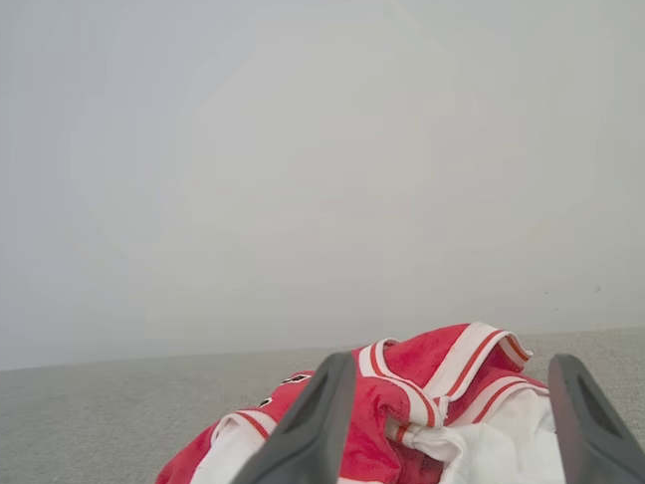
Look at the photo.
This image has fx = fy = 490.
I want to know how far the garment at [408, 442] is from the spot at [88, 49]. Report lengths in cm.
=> 59.1 cm.
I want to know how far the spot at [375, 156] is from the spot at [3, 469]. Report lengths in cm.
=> 42.8 cm.
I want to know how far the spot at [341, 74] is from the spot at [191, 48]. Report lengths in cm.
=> 16.8 cm.
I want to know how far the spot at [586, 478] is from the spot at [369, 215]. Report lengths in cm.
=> 53.5 cm.
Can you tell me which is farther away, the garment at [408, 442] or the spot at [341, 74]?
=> The spot at [341, 74].
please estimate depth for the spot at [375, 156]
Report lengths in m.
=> 0.576 m.
